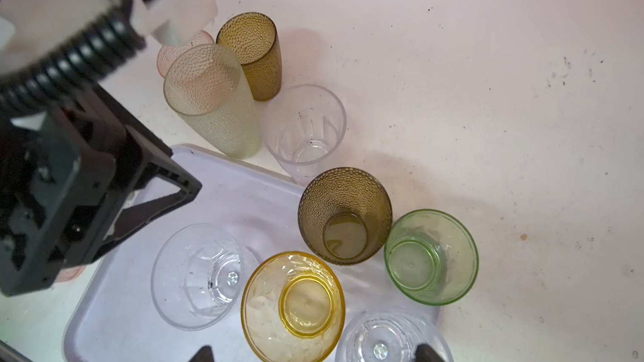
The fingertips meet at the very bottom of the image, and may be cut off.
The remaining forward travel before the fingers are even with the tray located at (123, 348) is 155 millimeters.
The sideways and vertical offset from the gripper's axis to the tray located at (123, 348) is 206 millimeters left and 196 millimeters down.
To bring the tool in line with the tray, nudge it left.
